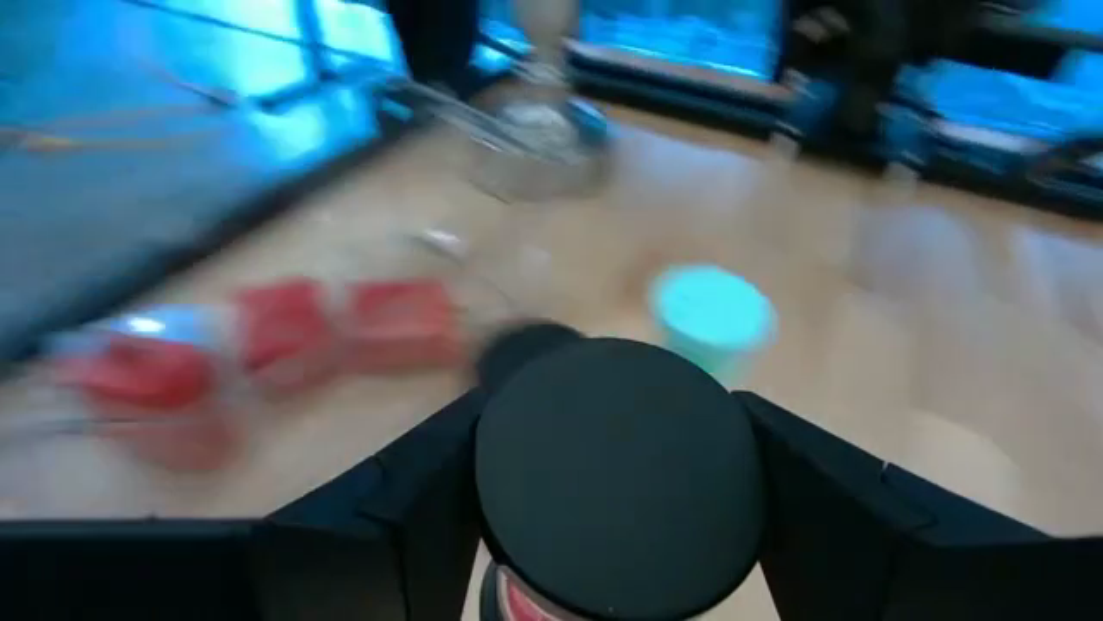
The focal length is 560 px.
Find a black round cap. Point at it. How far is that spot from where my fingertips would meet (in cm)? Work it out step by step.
Where the fingertips would meet: at (608, 413), depth ~ 11.0 cm
Black round cap: at (617, 476), depth ~ 8.4 cm
Forward = object depth - fingertip depth = 8.4 - 11.0 = -2.6 cm
Right of the fingertips ~ -0.1 cm
Down from the fingertips ~ 0.5 cm
Distance = sqrt(forward**2 + right**2 + down**2) = sqrt((-2.6)**2 + (-0.1)**2 + 0.5**2) = 2.6 cm
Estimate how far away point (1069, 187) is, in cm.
48.2
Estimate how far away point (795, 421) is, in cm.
9.0
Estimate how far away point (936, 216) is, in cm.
47.3
